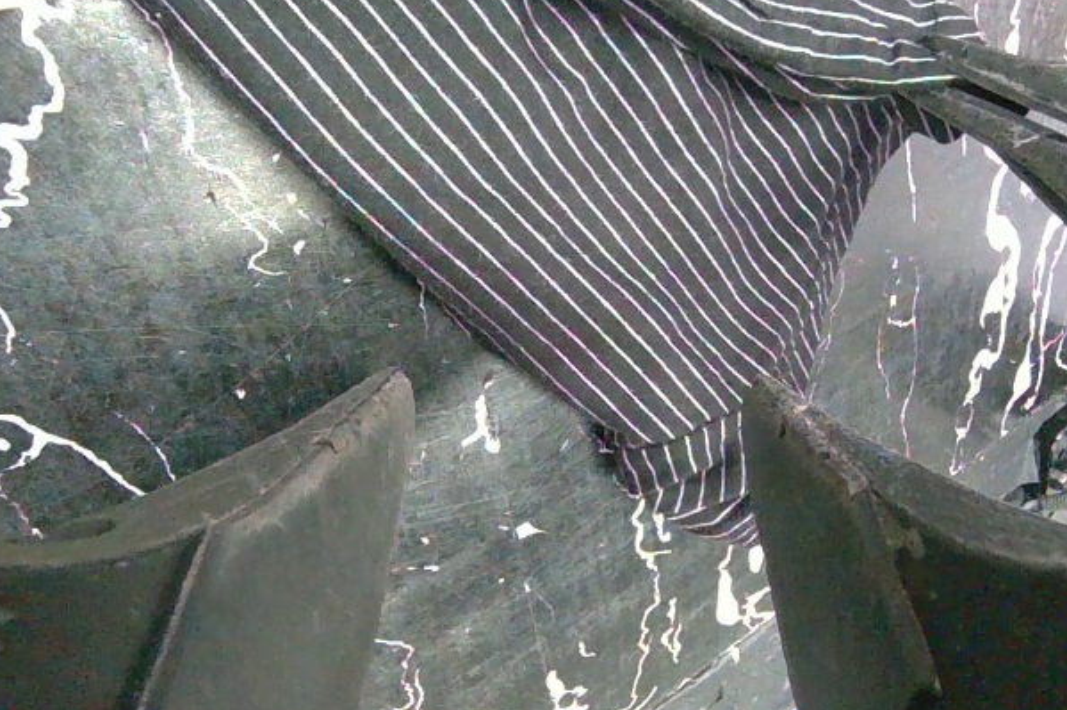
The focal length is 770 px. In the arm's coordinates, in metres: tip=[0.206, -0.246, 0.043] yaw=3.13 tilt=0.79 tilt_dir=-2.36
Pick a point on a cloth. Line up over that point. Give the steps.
Cloth: at (570, 57)
Going straight down, the gripper lands at: (509, 347)
Error right in the picture ≈ 0.013 m
Error up in the picture ≈ 0.060 m
Picture right, in the arm's axes = (cos(yaw), sin(yaw)) = (cos(3.13), sin(3.13)) = (-1.000, 0.012)
Picture up, in the arm's axes = (-sin(yaw), cos(yaw)) = (-0.012, -1.000)
Move = error right · picture right + error up · picture up = 0.013 · (-1.000, 0.012) + 0.060 · (-0.012, -1.000) = (-0.014, -0.060) m
Goal = tip + move = (0.206, -0.246) + (-0.014, -0.060) = (0.192, -0.306) m
Distance to move = √((-0.014)² + (-0.060)²) = 0.062 m
Lined up before moving (within 0.02 m)? 0.062 ≥ 0.02, so no
